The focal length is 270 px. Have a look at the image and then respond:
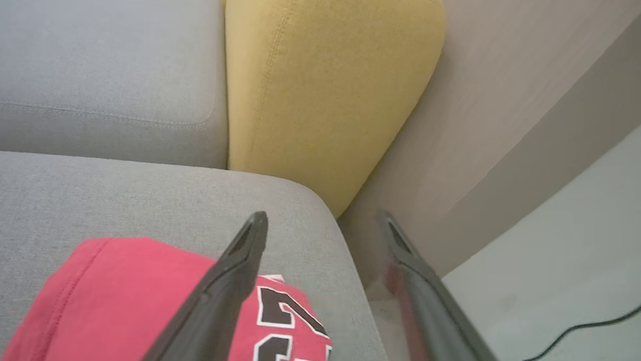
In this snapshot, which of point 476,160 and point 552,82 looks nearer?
point 552,82

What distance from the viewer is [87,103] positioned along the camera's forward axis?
425 mm

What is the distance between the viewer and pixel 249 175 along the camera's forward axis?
1.398 ft

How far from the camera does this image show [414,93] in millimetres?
460

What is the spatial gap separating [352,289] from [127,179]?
31.9 cm

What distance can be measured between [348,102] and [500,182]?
0.271 m

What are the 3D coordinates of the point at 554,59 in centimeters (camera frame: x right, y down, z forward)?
(30.3, -15.7, 34.4)

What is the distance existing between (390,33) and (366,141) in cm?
17.9

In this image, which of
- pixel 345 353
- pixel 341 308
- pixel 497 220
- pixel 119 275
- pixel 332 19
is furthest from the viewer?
pixel 497 220

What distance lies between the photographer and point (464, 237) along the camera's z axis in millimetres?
527

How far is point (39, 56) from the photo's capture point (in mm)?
442

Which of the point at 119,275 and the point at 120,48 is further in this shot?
the point at 120,48

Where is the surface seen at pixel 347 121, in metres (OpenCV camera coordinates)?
(0.046, -0.102, 0.462)

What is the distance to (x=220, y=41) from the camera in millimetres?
833

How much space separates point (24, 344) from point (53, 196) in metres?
0.179

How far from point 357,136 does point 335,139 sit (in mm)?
43

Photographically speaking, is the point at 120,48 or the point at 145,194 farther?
the point at 120,48

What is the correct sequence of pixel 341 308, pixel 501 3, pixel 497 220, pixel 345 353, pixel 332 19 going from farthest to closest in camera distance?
pixel 497 220 > pixel 501 3 > pixel 332 19 > pixel 341 308 > pixel 345 353

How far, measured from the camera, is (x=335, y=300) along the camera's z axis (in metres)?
0.309

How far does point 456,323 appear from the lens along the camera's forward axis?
62 mm

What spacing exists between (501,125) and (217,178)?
0.428 metres

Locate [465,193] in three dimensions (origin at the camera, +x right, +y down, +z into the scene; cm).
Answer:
(23.5, 2.1, 43.0)

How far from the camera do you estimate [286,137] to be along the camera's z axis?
463 millimetres
